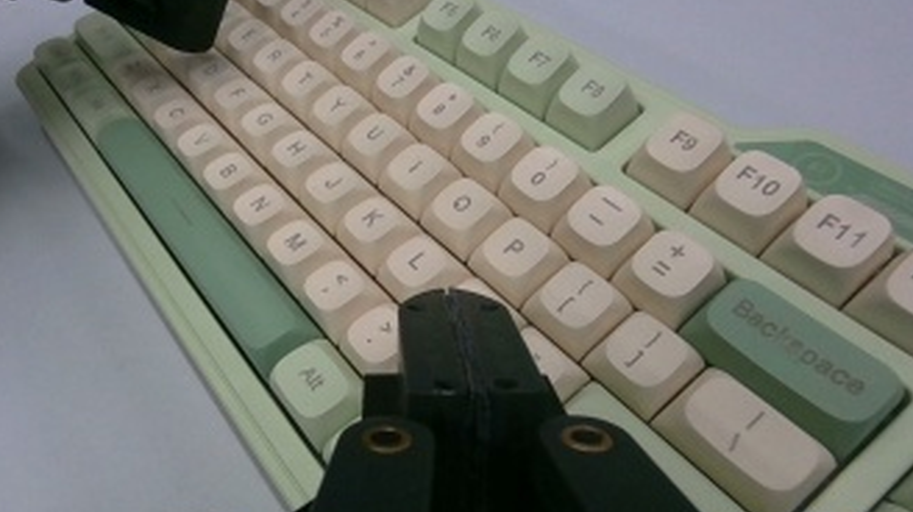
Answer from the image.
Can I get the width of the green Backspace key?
~1.8 centimeters
